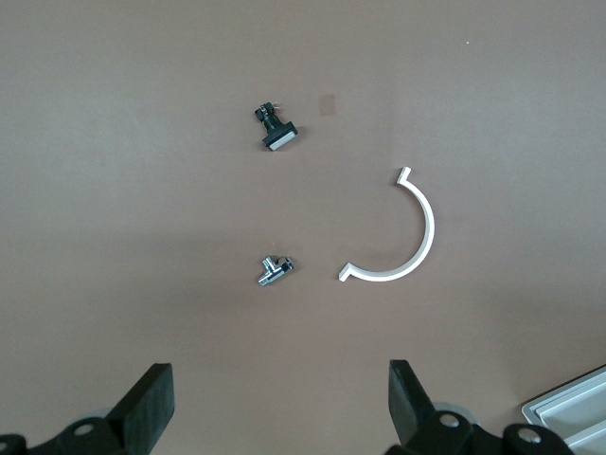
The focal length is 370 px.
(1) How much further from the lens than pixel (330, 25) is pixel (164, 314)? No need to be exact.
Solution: 3 inches
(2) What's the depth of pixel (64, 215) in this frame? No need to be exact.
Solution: 23 inches
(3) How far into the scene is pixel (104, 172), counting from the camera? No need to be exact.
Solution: 23 inches
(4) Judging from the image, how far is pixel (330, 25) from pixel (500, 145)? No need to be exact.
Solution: 12 inches
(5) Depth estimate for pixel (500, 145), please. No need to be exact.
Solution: 21 inches
